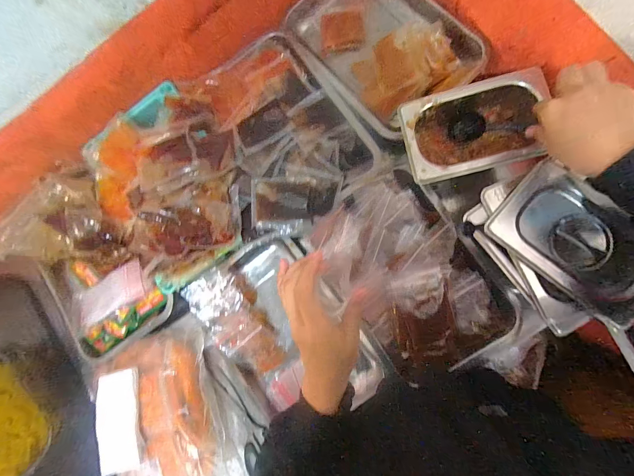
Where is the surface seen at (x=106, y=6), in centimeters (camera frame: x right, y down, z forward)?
(-25.8, -28.4, 37.0)

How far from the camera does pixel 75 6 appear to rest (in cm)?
35.3

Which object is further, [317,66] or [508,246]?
[317,66]

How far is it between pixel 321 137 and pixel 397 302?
26.7 centimetres

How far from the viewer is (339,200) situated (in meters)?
0.442

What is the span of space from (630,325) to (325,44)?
0.554m

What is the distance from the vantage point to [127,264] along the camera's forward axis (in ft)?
1.735

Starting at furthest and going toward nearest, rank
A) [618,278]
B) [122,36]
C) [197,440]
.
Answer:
1. [197,440]
2. [122,36]
3. [618,278]

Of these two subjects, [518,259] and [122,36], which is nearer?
[518,259]

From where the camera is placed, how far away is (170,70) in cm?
48.5

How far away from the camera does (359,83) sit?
0.485 meters

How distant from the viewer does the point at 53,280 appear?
538 millimetres

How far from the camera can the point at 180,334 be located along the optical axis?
0.486m

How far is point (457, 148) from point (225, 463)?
0.594m

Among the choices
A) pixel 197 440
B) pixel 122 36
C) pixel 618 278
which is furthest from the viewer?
pixel 197 440

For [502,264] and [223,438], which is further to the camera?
[223,438]

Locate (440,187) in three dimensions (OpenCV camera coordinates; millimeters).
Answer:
(195, -79, 475)

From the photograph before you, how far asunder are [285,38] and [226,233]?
323 millimetres

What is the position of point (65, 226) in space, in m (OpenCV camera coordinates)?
(-0.430, -0.020, 0.514)

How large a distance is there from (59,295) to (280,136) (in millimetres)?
485

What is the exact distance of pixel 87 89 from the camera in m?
0.447

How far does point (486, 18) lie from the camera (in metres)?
0.421

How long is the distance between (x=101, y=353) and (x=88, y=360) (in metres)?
0.038
